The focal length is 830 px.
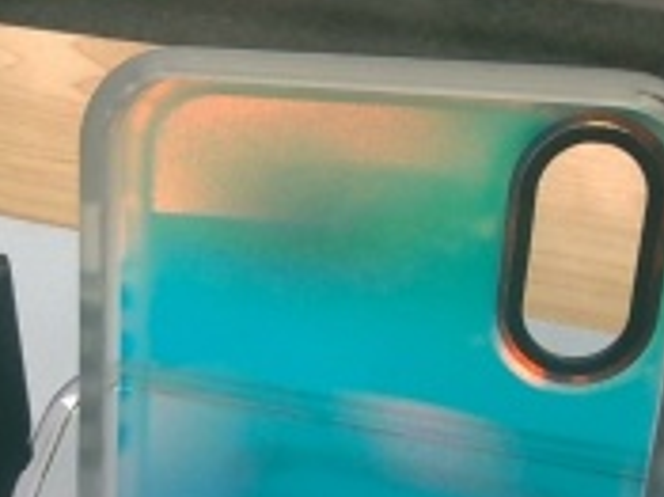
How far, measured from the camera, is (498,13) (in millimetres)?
1455

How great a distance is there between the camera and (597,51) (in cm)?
138.3

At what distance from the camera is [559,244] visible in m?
0.231

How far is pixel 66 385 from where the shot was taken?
196 millimetres

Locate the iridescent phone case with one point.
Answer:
(385,430)

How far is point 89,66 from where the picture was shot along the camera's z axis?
1.001ft

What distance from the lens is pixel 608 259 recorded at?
225 mm

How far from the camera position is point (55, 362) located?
7.91 inches
